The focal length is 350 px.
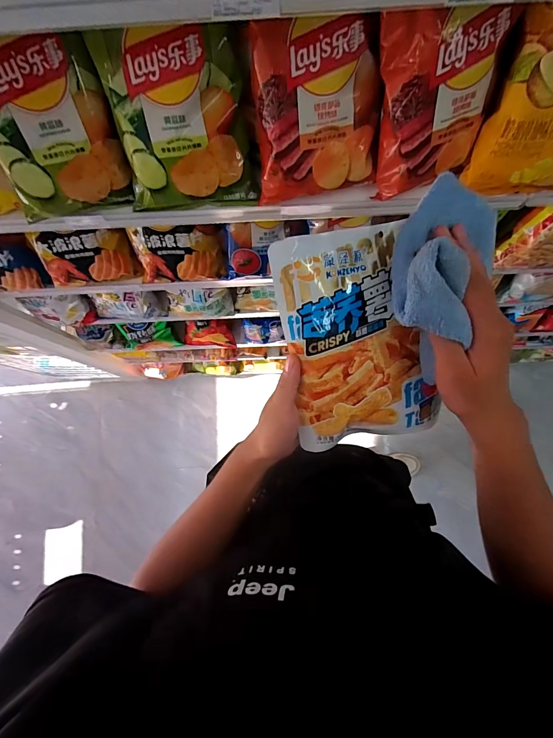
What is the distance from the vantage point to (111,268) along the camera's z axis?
0.638 meters

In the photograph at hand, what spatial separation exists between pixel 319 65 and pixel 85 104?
25.0cm

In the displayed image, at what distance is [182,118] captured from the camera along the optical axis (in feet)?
1.236

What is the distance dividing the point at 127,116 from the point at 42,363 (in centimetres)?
127.9

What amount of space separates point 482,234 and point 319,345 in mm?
194

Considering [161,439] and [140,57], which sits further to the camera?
[161,439]

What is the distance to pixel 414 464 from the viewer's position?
1.489 m

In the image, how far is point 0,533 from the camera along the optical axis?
4.836 ft

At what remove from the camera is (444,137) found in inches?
15.47

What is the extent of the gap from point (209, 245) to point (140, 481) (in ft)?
4.040

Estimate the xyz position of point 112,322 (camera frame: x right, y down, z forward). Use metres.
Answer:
(-0.422, -0.120, 0.904)

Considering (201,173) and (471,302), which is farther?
(201,173)

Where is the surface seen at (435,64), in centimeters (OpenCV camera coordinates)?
(15.3, -29.3, 33.9)

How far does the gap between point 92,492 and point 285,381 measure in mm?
1506

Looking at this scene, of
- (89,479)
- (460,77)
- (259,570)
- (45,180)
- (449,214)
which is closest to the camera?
(259,570)

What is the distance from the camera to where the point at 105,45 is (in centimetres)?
33.5

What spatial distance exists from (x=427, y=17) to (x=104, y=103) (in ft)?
1.096

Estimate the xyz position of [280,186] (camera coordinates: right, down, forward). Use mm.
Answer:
(5, -225, 435)

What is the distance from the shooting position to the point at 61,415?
155.3cm

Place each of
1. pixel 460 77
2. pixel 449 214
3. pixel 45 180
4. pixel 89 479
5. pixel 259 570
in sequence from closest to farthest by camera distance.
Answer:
1. pixel 259 570
2. pixel 449 214
3. pixel 460 77
4. pixel 45 180
5. pixel 89 479

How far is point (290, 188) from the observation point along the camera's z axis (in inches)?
17.26

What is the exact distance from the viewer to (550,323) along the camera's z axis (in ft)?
3.318
